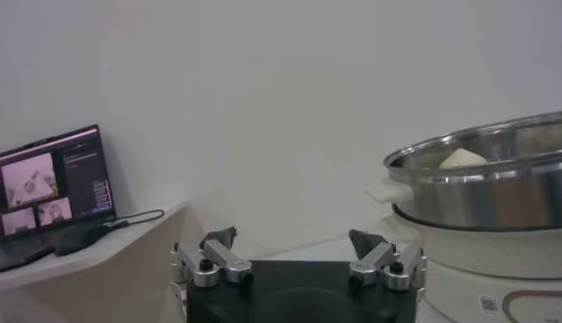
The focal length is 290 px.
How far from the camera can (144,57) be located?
0.734 m

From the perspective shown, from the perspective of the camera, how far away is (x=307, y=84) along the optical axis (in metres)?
0.709

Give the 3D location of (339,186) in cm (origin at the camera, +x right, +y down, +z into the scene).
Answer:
(14.4, 6.0, 73.0)

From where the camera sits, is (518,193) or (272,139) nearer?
(518,193)

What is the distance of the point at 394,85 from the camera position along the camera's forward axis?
2.269ft

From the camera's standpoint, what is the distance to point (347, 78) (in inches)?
27.54

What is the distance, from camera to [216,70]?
0.724 meters

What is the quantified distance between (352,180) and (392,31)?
36.8 cm

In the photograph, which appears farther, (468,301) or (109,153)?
(109,153)

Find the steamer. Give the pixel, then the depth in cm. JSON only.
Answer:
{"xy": [492, 176], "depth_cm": 27.6}

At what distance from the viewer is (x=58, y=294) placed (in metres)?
0.828

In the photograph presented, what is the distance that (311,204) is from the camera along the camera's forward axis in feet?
2.433

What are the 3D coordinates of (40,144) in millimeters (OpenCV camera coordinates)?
(-636, -48, 752)

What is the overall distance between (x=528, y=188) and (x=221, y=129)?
619mm

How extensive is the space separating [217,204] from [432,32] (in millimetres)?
675

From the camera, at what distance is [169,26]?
721 millimetres

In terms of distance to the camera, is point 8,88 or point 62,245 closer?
point 62,245

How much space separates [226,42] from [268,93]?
0.163 m
